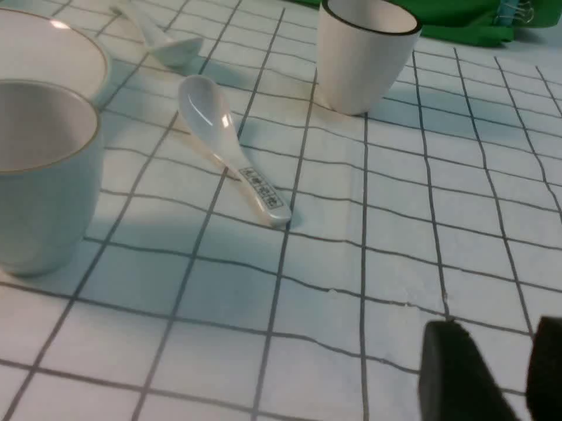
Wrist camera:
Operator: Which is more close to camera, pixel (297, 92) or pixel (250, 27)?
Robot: Pixel (297, 92).
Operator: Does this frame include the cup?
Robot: Yes.
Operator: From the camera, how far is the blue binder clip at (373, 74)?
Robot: I can't tell, because I don't see any blue binder clip.
